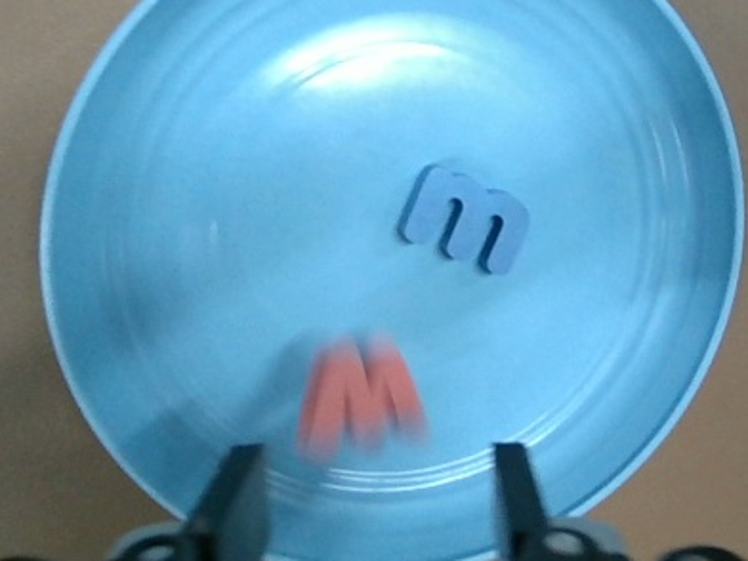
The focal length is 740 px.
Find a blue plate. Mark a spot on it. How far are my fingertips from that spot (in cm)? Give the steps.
Where the fingertips would meet: pixel (379, 476), depth ≈ 16.4 cm
Blue plate: pixel (367, 41), depth ≈ 20.8 cm
Forward = object depth - fingertip depth = 20.8 - 16.4 = 4.4 cm
Right of the fingertips ≈ -0.6 cm
Down from the fingertips ≈ -10.7 cm
Straight-line distance = √(forward² + right² + down²) = √(4.4² + (-0.6)² + (-10.7)²) = 11.6 cm
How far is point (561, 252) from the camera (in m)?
0.233
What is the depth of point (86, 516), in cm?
22.6
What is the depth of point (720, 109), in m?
0.214
